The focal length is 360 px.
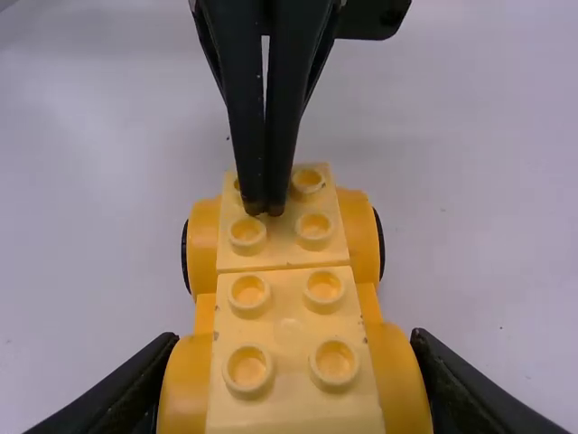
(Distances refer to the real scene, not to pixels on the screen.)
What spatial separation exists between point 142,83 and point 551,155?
238 millimetres

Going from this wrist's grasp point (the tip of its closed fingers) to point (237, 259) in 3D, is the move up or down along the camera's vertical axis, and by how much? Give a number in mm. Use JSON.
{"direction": "up", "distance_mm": 26}

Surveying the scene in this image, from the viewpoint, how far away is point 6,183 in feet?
0.550

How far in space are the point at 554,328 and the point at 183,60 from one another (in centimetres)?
25.8

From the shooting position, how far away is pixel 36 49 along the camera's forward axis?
0.269m

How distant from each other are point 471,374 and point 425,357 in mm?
11

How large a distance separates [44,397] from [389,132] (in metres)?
0.179

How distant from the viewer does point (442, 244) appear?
13.7cm

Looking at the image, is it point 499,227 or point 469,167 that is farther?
point 469,167

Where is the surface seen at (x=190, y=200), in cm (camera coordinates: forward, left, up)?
(15.7, 4.4, 0.9)

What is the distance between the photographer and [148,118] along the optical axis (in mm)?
202

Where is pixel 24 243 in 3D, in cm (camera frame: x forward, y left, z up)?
(14.3, 10.8, -0.9)

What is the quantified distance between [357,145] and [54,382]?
0.510ft

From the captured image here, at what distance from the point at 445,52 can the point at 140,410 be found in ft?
0.903

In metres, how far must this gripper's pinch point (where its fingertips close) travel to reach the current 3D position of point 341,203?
0.044

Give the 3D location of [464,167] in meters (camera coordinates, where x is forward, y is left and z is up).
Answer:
(0.166, -0.082, 0.025)

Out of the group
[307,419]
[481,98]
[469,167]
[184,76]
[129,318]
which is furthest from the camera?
[184,76]

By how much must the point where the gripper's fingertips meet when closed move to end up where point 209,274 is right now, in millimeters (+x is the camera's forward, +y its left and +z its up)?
(4, 23, 20)

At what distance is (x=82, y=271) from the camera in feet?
0.438

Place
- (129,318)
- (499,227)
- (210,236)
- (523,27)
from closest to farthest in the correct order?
(210,236), (129,318), (499,227), (523,27)

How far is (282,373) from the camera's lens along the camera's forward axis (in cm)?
6.6

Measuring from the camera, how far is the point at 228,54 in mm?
69

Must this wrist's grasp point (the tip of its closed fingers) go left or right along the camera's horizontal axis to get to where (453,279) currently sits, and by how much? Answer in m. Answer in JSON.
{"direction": "right", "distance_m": 0.058}

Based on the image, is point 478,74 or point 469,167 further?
point 478,74

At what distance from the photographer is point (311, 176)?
0.323ft

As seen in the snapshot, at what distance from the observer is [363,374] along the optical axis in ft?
0.217

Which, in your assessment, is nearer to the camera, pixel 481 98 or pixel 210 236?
pixel 210 236
